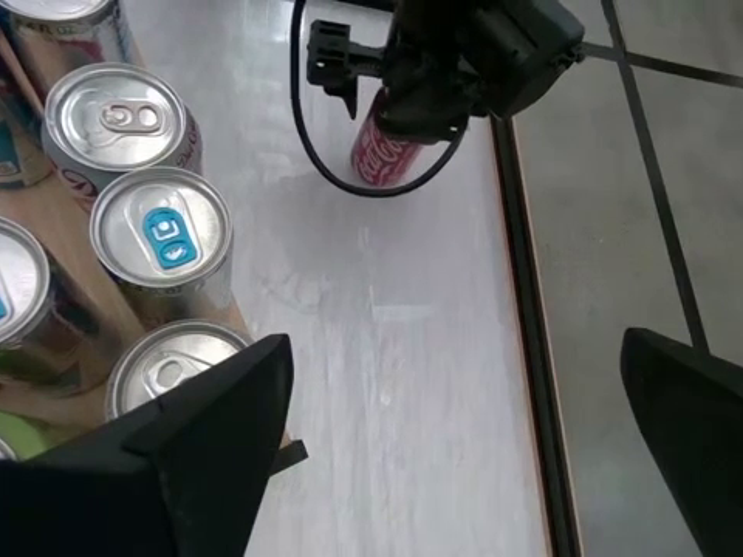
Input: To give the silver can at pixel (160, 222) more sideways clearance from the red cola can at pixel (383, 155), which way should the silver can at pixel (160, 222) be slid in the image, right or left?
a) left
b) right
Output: a) left
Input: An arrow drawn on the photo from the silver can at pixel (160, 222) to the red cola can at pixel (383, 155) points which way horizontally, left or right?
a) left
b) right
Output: b) right
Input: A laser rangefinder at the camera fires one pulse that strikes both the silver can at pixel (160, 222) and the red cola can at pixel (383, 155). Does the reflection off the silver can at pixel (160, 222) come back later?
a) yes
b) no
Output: b) no
